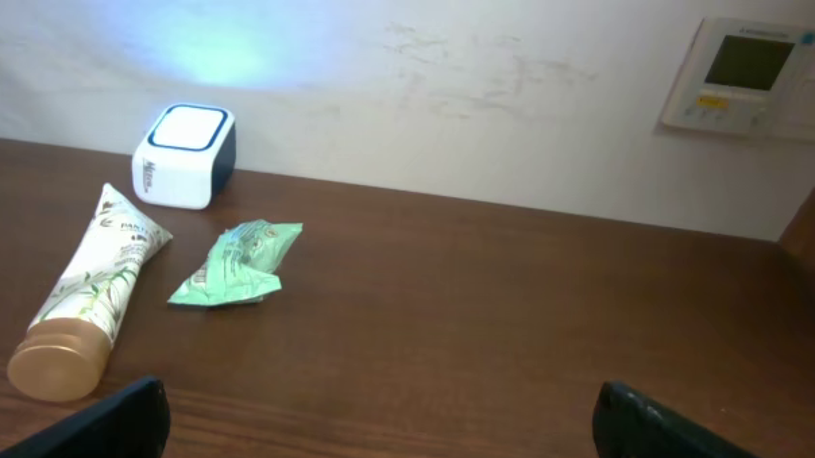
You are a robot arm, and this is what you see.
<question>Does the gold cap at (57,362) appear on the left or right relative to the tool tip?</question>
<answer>Left.</answer>
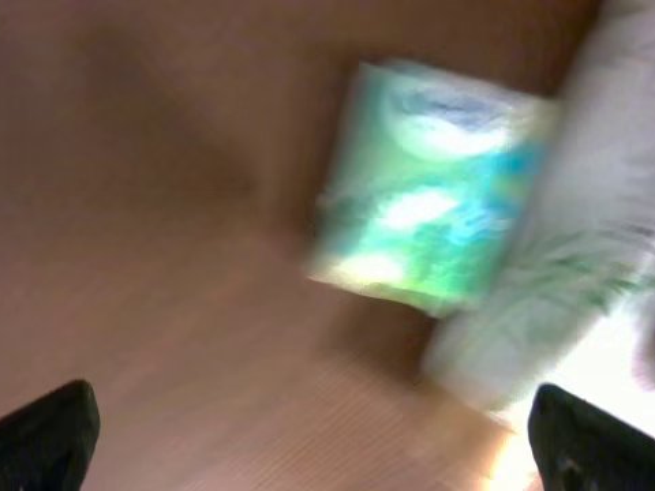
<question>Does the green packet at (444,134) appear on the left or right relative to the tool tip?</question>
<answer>Right.</answer>
